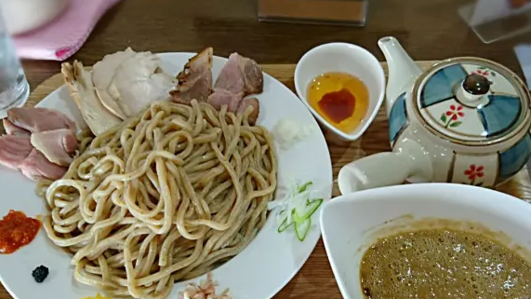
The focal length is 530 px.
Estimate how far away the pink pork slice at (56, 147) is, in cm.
42.6
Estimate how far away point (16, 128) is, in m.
0.431
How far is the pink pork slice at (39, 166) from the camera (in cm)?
41.8
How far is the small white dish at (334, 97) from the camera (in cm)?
48.7
